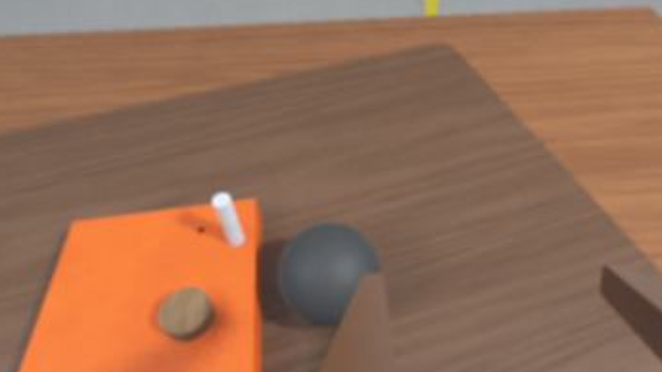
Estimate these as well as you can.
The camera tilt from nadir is 41°.
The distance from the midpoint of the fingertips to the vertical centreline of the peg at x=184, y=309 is 5.1 in.
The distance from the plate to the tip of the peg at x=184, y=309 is 0.4 in.
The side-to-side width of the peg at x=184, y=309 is 1.0 in.
